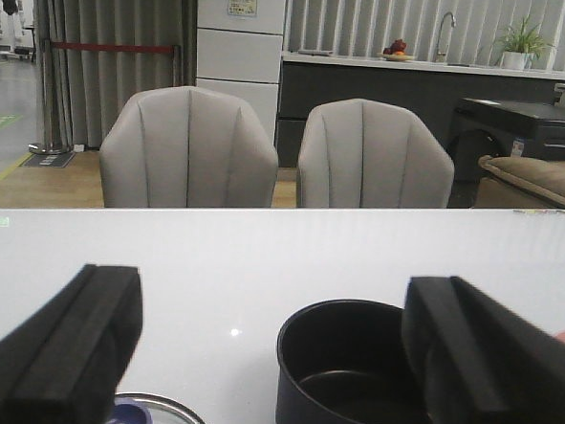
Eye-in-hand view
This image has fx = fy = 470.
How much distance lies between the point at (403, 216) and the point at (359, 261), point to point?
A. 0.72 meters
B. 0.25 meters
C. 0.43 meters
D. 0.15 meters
B
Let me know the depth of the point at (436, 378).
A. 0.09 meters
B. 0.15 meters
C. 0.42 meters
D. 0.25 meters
A
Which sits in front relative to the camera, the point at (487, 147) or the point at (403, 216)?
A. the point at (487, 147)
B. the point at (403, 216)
B
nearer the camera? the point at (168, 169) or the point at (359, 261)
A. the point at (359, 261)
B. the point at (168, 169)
A
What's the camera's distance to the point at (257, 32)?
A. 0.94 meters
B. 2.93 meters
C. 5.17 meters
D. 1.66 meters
B
